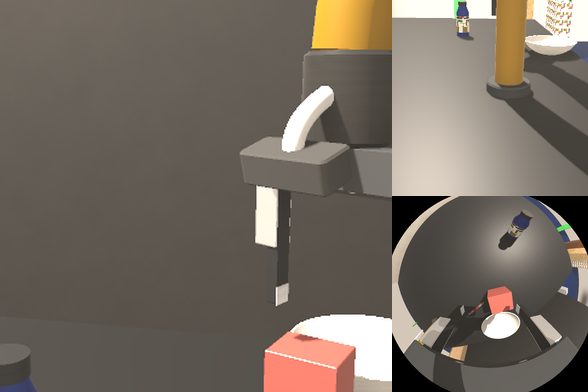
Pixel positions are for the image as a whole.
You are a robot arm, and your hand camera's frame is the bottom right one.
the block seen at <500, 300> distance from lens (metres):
0.153
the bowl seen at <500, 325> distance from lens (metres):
0.266
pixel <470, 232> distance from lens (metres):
0.155
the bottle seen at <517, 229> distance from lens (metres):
0.105
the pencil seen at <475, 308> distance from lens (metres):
0.234
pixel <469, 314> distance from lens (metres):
0.241
